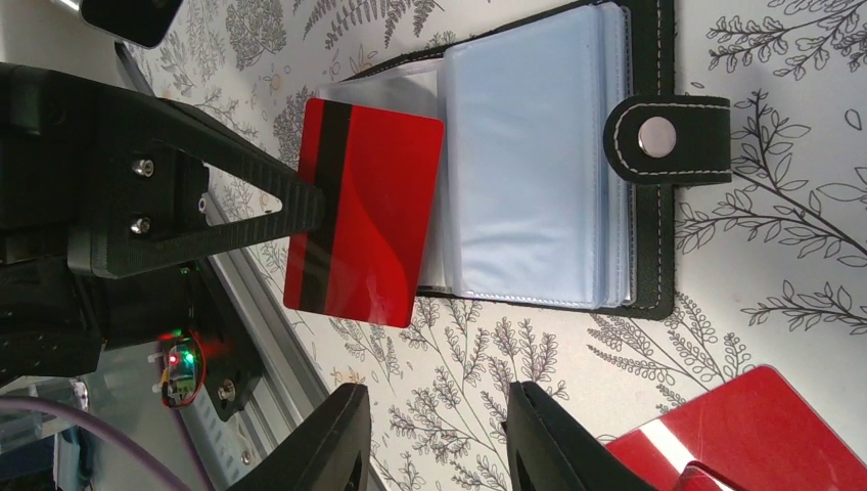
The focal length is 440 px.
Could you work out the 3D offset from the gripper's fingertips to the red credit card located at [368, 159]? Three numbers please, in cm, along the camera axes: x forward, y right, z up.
(7.4, -2.8, 6.9)

